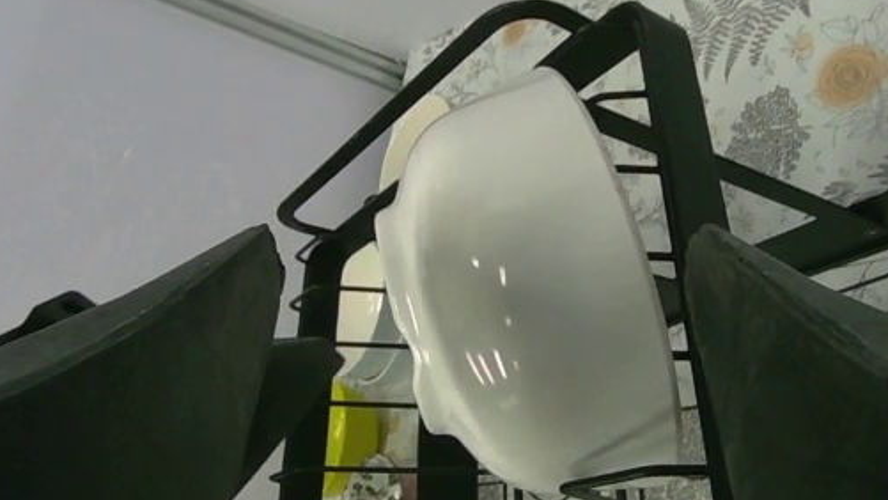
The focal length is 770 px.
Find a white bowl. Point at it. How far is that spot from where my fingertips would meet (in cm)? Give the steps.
Where the fingertips would meet: pixel (481, 238), depth ≈ 14.9 cm
White bowl: pixel (518, 272), depth ≈ 16.4 cm
Ahead = object depth − fingertip depth = 16.4 − 14.9 = 1.5 cm
Right of the fingertips ≈ 0.8 cm
Down from the fingertips ≈ 0.9 cm
Total distance = √(ahead² + right² + down²) = √(1.5² + 0.8² + 0.9²) = 1.9 cm
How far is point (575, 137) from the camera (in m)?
0.17
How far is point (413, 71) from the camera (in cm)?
95.0
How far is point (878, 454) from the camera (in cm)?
7.6
